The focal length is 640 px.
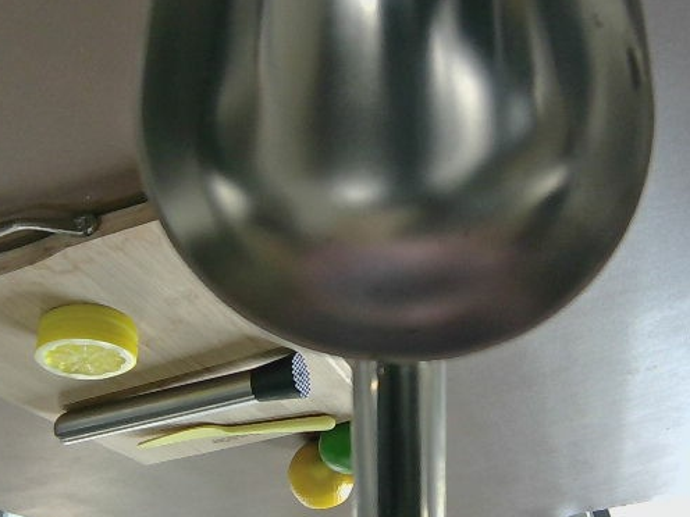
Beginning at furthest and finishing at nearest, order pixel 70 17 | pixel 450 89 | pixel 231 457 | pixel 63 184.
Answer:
pixel 231 457 > pixel 63 184 > pixel 70 17 > pixel 450 89

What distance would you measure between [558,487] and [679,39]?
0.792 m

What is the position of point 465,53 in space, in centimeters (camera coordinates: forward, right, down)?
(10.4, 2.0, -3.3)

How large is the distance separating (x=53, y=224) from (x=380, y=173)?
0.280 m

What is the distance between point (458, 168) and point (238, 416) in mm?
486

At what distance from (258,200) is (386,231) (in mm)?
23

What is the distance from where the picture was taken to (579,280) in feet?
0.406

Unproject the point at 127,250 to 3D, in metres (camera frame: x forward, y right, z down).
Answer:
(0.347, -0.118, -0.004)

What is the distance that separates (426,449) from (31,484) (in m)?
0.731

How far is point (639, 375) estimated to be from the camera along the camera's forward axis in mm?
617

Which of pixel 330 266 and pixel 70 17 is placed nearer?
pixel 330 266

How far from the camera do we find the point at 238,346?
0.451 m

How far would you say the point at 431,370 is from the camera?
0.370 feet

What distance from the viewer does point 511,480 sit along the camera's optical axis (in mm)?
883

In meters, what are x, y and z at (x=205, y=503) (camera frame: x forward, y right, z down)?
(0.838, -0.180, 0.316)

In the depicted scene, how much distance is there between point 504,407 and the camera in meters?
0.652

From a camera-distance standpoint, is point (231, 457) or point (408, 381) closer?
point (408, 381)

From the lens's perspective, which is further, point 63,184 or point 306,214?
point 63,184

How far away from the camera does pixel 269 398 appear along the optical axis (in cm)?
45.9

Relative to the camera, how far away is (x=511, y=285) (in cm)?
11.6

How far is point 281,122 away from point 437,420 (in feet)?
0.189

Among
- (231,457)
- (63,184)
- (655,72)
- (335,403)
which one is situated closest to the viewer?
(655,72)

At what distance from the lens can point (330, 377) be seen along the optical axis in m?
0.510
